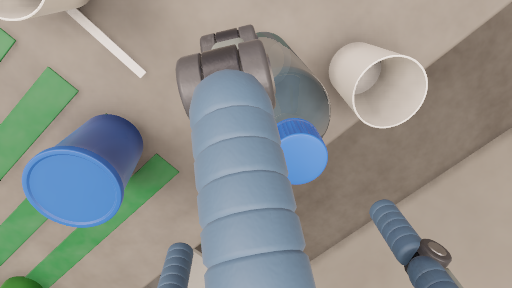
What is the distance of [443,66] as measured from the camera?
1217mm

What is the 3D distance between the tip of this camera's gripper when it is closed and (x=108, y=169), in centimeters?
21.6

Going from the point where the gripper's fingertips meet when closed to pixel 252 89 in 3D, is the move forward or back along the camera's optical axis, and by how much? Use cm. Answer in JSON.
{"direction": "back", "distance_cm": 12.0}

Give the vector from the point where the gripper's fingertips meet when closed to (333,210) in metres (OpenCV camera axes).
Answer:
(0.368, 0.300, 1.332)

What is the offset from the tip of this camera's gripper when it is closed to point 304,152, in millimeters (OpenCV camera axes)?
(19, -16, -11)

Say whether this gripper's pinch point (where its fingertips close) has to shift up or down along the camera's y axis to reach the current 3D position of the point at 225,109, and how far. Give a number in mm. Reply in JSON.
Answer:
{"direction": "up", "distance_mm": 27}

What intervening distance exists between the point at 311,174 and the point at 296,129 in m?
0.027

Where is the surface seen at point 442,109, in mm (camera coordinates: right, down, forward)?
(776, -144, 1299)

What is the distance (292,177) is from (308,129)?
0.028 metres

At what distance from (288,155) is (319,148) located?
0.017 meters

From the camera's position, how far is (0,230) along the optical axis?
492mm

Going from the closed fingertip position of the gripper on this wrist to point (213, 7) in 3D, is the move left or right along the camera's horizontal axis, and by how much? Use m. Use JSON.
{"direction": "left", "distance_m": 0.057}

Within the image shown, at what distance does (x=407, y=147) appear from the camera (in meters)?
1.371

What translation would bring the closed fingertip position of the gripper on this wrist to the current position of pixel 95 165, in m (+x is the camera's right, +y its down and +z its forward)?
(-0.171, 0.001, 0.146)

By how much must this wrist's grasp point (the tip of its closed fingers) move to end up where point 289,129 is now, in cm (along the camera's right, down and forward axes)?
(1.1, -2.9, -0.9)

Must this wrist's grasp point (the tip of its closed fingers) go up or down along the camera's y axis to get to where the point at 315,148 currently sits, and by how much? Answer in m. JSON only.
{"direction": "up", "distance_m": 0.018}

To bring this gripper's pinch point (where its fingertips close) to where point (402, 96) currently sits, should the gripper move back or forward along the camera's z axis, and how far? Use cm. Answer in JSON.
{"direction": "forward", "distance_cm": 17.6}

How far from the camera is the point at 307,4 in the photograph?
1.220 ft

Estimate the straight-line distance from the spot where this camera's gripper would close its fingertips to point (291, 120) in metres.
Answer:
0.037

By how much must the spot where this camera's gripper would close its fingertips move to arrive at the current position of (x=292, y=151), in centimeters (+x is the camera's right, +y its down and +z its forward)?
(1.2, -1.7, -1.1)
